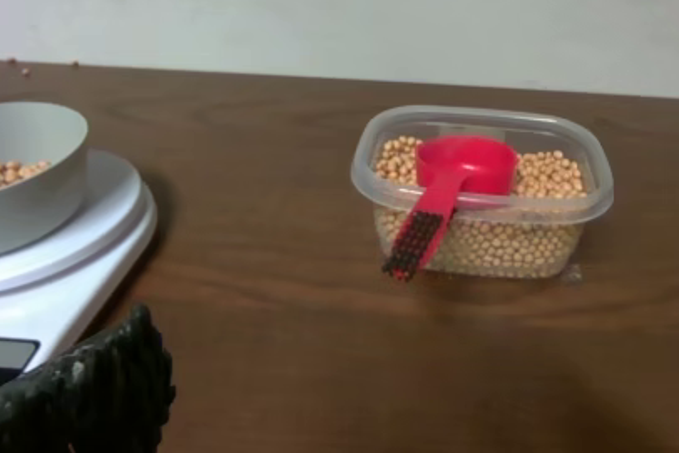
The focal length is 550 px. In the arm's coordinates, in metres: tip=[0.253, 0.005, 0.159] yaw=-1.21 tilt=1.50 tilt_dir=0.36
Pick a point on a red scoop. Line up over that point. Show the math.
Red scoop: at (465, 164)
Where the gripper would land: below the image
Gap right in the image ≈ 0.028 m
Gap up in the image ≈ 0.234 m
Image right, in the arm's axes = (cos(yaw), sin(yaw)) = (cos(-1.21), sin(-1.21)) = (0.353, -0.936)
Image up, in the arm's axes = (-sin(yaw), cos(yaw)) = (0.936, 0.353)
Move = gap right · image right + gap up · image up = 0.028 · (0.353, -0.936) + 0.234 · (0.936, 0.353) = (0.229, 0.056) m
New position = tip + move = (0.253, 0.005) + (0.229, 0.056) = (0.482, 0.061) m
Length of the move = √(0.229² + 0.056²) = 0.236 m
Lined up to begin with (within 0.02 m)? 0.236 ≥ 0.02, so no
